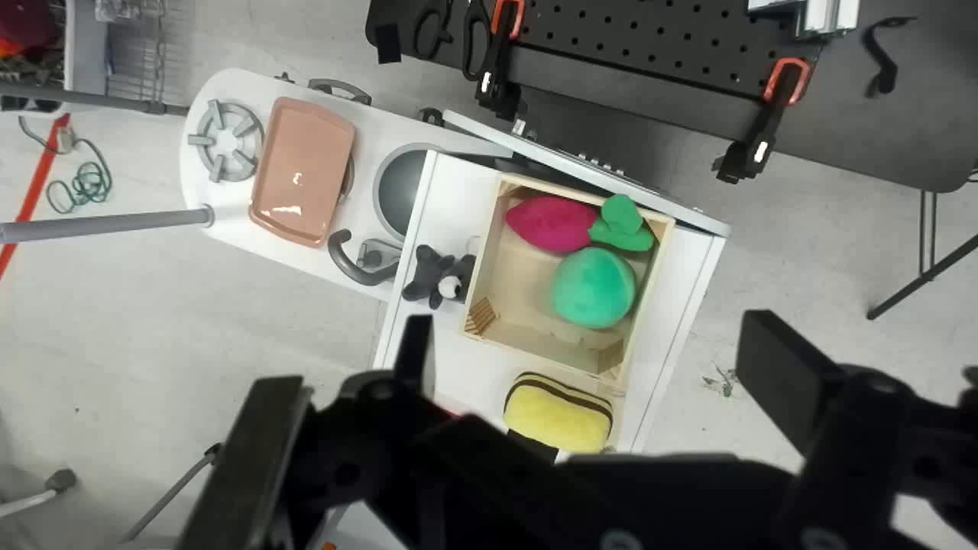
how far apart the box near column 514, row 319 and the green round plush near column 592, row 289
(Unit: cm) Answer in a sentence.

The actual distance between the box near column 514, row 319 and the green round plush near column 592, row 289 is close to 10.6 cm.

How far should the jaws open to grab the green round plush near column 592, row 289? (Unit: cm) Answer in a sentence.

For the green round plush near column 592, row 289, the width is 6.2 cm.

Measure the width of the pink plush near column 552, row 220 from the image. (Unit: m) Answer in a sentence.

The pink plush near column 552, row 220 is approximately 0.041 m in width.

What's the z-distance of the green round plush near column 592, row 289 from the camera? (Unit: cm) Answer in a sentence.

The green round plush near column 592, row 289 lies at roughly 41.1 cm from the camera.

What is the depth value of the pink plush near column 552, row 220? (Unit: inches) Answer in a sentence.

Relative to the camera, the pink plush near column 552, row 220 sits at a depth of 16.6 in.

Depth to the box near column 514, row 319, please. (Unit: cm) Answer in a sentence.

From the lens, the box near column 514, row 319 is about 49.8 cm away.

